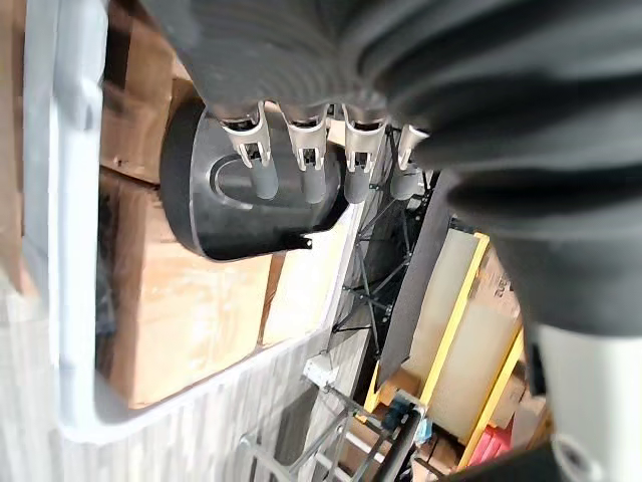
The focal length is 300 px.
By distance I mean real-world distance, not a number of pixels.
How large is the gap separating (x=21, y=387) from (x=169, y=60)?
860mm

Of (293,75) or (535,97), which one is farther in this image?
(293,75)

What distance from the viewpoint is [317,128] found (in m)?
0.126

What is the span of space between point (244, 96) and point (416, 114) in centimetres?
5.1

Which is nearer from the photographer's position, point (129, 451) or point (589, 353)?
point (589, 353)

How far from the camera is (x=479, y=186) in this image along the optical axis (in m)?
0.062

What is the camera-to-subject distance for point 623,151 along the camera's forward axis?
0.043m

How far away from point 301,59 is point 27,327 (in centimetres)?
88.9

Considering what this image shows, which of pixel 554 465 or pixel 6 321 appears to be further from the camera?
pixel 6 321

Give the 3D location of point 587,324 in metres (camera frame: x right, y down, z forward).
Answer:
(0.042, 0.012, 0.050)

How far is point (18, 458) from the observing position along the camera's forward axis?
704 millimetres

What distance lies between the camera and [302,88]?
79 mm

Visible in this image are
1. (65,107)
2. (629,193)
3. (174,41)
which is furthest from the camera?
(65,107)

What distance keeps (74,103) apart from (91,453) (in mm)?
1096

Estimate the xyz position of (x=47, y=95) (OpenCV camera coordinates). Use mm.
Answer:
(-174, -95, 184)

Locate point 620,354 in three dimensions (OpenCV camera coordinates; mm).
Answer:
(45, 16, 47)

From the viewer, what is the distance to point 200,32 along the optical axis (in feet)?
0.203

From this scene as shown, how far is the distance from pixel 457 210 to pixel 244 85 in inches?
2.52

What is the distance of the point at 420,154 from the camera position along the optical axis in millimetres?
67

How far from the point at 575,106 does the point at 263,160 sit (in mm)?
124

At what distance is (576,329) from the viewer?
5.1cm

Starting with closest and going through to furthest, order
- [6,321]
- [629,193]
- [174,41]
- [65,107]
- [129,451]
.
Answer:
[629,193], [174,41], [65,107], [6,321], [129,451]

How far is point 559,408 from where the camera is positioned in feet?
0.172
